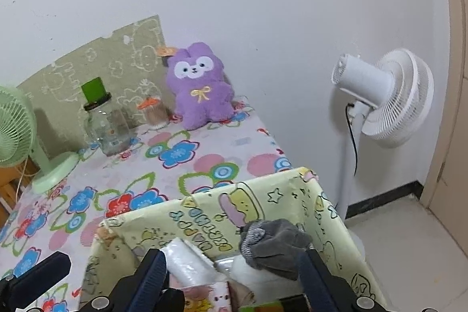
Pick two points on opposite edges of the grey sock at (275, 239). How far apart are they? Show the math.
Physical span ≈ 4.2 cm
Opposite edges: (266, 270), (282, 218)
Span in the image = √((282 - 266)² + (270 - 218)²) = 54 px
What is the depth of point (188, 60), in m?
0.517
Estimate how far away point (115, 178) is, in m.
0.458
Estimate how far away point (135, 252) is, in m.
0.229
